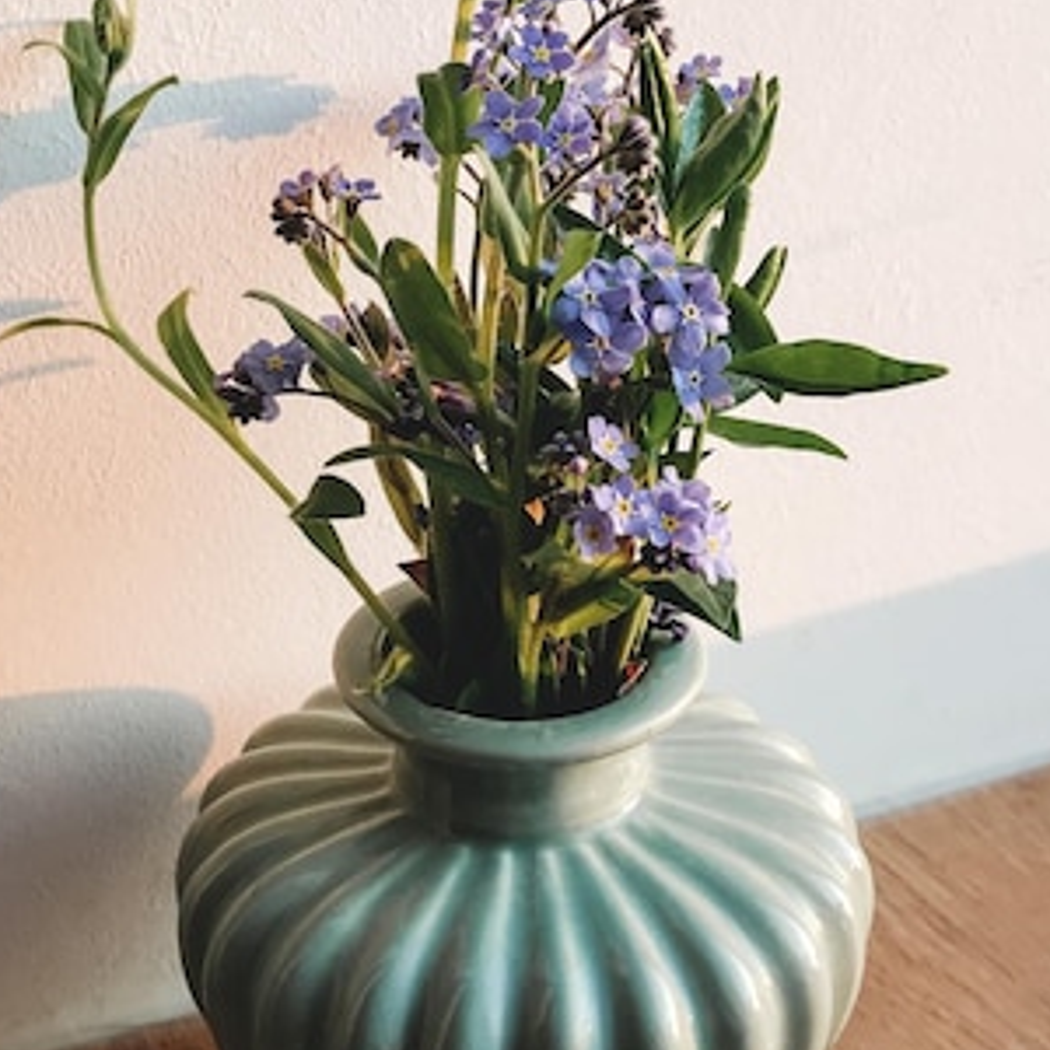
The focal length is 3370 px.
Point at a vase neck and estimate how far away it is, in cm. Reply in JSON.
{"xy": [519, 792], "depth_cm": 46.1}
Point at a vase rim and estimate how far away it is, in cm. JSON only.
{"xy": [519, 733], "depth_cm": 45.5}
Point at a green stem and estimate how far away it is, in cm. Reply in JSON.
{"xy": [215, 418], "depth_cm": 47.4}
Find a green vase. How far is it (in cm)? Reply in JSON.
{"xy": [523, 971], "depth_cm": 45.2}
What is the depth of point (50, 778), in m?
0.533
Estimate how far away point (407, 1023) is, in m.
0.452
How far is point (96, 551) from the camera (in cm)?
52.2
